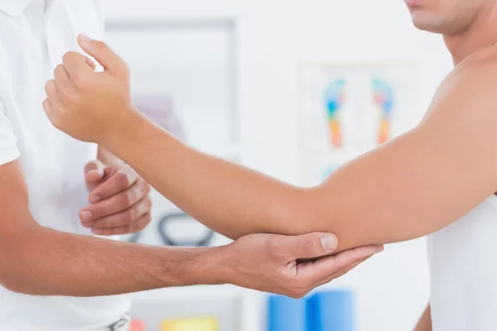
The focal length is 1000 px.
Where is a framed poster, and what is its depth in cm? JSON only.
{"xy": [351, 111], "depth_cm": 363.8}
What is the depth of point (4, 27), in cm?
168.7
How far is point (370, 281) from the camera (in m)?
3.627
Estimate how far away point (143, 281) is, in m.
1.647
